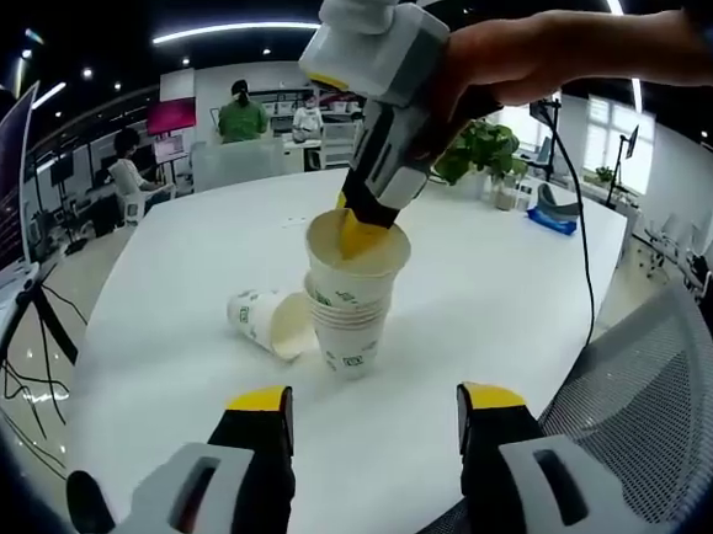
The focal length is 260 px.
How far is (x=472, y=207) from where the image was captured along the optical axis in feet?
2.455

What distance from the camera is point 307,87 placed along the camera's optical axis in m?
4.129

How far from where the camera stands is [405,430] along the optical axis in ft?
0.648

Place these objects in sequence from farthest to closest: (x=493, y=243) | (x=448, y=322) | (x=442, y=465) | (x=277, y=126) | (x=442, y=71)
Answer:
(x=277, y=126) → (x=493, y=243) → (x=448, y=322) → (x=442, y=465) → (x=442, y=71)

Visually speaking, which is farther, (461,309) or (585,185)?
(585,185)

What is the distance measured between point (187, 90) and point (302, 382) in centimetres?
499.3

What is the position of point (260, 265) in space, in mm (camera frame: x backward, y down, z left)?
(-438, -3, 169)

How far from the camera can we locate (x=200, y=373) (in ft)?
0.786

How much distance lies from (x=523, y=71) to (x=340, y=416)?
0.995ft

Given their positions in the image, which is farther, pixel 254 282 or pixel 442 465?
pixel 254 282

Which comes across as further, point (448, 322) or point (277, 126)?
point (277, 126)

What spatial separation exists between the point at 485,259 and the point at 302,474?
464 mm

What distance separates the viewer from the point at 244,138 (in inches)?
78.30

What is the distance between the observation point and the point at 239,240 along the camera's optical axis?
0.525 meters

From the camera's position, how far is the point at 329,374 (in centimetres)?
25.4

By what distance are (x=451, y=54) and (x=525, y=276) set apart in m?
0.425

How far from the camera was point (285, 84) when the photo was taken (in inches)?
155.04

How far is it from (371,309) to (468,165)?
2.498ft

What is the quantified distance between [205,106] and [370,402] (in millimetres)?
5060

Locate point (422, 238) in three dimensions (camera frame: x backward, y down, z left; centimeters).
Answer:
(-53.8, -6.2, -14.0)

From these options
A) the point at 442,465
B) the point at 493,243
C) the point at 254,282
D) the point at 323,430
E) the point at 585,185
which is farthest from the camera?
the point at 585,185

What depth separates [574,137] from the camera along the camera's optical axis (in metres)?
3.187

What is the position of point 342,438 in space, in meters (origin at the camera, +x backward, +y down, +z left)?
(-0.192, 0.150, 0.014)
